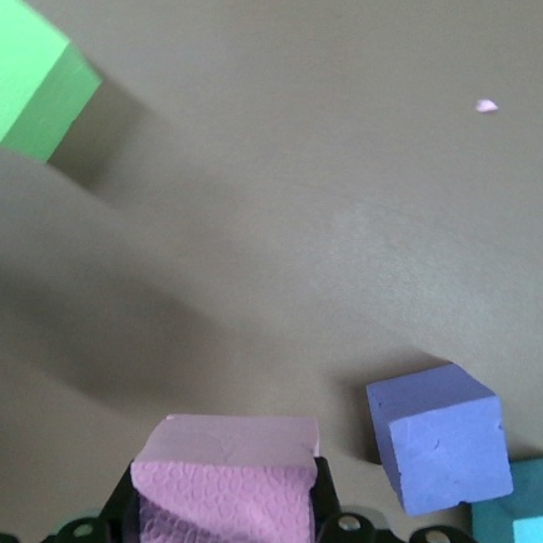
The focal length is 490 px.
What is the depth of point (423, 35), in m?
0.28
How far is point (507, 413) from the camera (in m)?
0.32
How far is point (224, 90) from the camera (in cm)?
28.2
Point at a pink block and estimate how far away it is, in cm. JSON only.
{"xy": [223, 482], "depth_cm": 13.4}
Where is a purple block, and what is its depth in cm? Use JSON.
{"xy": [437, 418], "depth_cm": 26.2}
